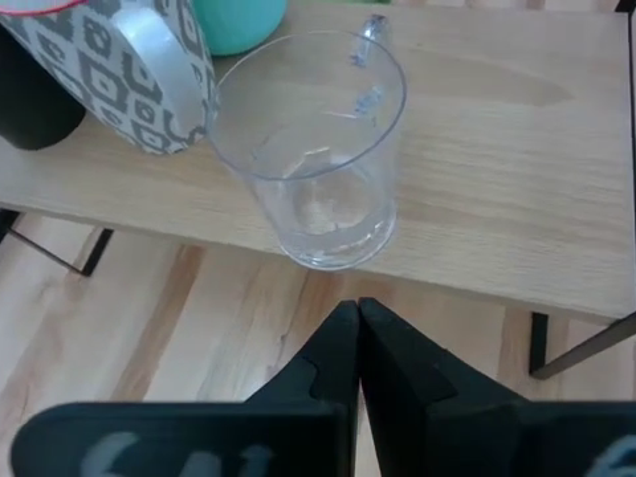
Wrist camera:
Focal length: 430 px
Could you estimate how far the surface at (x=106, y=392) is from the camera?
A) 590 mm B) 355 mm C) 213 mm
B) 355 mm

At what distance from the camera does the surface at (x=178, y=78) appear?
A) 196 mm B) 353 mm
A) 196 mm

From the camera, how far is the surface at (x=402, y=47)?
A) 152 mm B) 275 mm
B) 275 mm

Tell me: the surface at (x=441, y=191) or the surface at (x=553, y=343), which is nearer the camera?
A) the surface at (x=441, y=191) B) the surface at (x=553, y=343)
A) the surface at (x=441, y=191)

